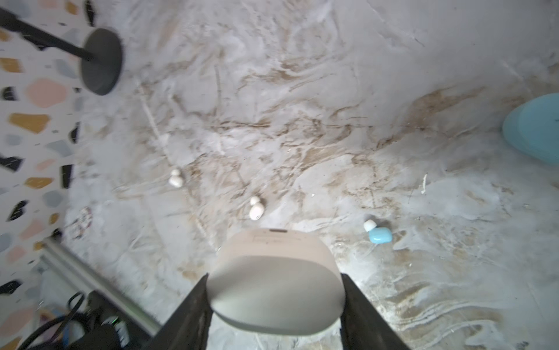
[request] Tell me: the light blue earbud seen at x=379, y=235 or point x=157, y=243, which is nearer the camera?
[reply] The light blue earbud seen at x=379, y=235.
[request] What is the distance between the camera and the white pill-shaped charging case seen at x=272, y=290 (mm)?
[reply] 82 millimetres.
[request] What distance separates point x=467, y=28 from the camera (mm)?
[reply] 182 millimetres.
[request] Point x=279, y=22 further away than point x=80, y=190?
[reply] Nope.
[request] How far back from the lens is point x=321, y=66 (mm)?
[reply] 230 millimetres.
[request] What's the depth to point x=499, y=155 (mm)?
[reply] 173 millimetres.
